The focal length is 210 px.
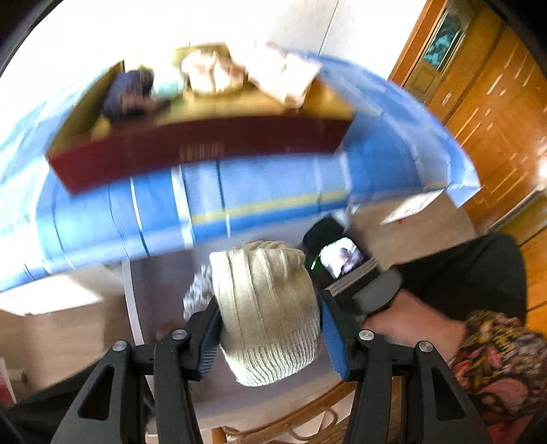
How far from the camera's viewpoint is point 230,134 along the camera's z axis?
0.515ft

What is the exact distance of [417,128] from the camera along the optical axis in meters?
0.358

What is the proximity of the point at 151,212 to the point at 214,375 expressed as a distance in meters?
0.318

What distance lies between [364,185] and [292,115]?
130 mm

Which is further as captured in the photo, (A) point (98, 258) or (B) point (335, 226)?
(B) point (335, 226)

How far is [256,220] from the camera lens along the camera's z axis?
19.7 cm

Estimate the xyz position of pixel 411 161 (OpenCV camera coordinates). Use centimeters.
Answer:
(22.8, -12.4, 27.5)

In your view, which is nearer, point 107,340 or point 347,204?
point 347,204

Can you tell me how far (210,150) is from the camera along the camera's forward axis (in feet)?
0.543

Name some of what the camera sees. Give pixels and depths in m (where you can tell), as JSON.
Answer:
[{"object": "blue striped cover", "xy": [256, 191], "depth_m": 0.191}, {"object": "white drawer", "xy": [132, 304], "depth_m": 0.250}, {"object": "beige ribbed rolled sock", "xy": [265, 311]}, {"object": "floral sleeve", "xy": [496, 362]}, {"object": "red box", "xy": [202, 147], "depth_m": 0.159}]

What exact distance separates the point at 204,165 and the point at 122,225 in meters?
0.095

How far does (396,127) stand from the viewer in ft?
1.021

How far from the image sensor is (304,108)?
0.756ft

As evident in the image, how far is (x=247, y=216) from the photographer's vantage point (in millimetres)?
192

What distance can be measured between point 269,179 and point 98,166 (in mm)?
162

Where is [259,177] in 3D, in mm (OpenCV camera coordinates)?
(-12, -55, 191)

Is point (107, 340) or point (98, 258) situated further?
point (107, 340)

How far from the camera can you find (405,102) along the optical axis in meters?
0.452
